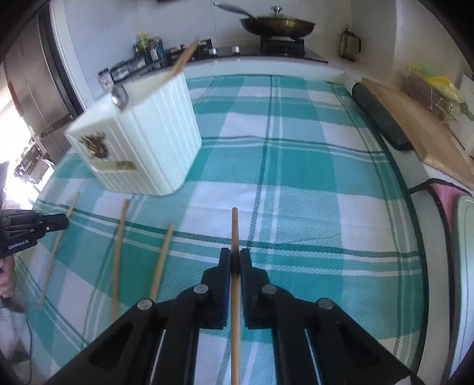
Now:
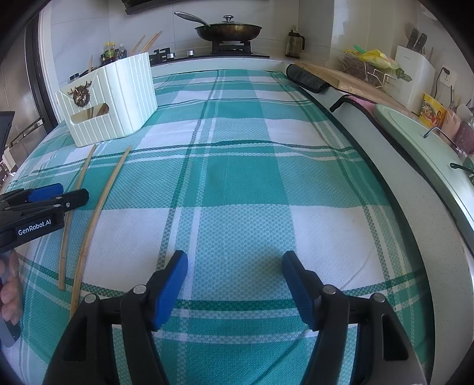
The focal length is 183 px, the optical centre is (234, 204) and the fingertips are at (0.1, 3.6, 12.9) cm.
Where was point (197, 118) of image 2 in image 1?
[255, 181]
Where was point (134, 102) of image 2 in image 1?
[170, 156]
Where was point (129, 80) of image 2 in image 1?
[160, 131]
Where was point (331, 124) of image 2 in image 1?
[405, 207]
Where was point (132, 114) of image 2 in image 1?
[169, 172]
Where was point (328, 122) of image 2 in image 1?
[403, 203]
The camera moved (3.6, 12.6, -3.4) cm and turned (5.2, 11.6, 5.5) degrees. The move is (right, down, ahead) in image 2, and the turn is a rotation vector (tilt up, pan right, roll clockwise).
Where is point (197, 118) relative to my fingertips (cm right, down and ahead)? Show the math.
Match in image 1: (255, 181)
Lens distortion: too large to triangulate
Depth ≈ 25.8 cm
Right of the camera ≈ -5.7 cm
Down from the camera ≈ -13.5 cm
From the fingertips = (right, down, depth) - fingertips = (-5.7, -13.5, 25.8) - (0.1, 3.6, 12.9) = (-5.8, -17.1, 12.9) cm
Between the fingers? no
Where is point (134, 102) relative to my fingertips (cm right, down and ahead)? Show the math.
Match in image 1: (170, 156)
Lens distortion: too large to triangulate
Depth ≈ 21.3 cm
Right of the camera ≈ -15.0 cm
Down from the camera ≈ -15.5 cm
From the fingertips = (right, down, depth) - fingertips = (-15.0, -15.5, 21.3) - (0.1, 3.6, 12.9) = (-15.1, -19.1, 8.4) cm
Between the fingers? no
